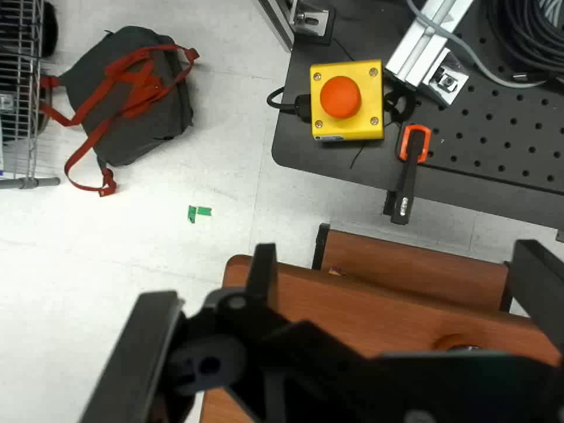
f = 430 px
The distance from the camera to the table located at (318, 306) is 0.5m.
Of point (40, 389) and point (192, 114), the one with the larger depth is point (40, 389).
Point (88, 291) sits 1.4m from the camera.
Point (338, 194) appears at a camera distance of 1.2m.
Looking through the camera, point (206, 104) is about 1.3m away.
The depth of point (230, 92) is 1.3m.
